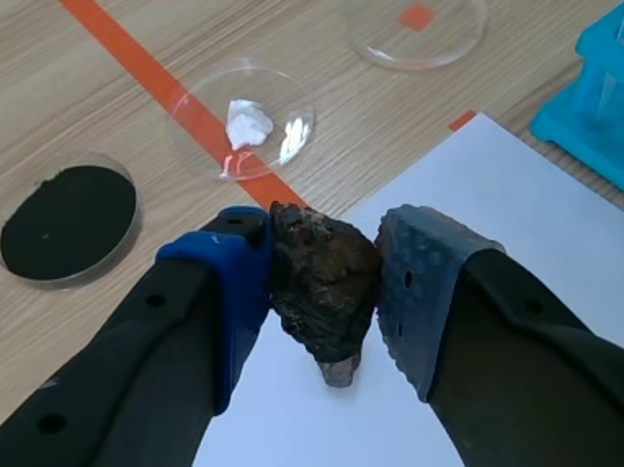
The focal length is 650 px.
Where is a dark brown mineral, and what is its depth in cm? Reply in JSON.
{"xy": [325, 266], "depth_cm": 14.2}
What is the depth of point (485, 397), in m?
0.108
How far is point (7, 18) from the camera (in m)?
0.479
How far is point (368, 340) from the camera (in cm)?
31.3
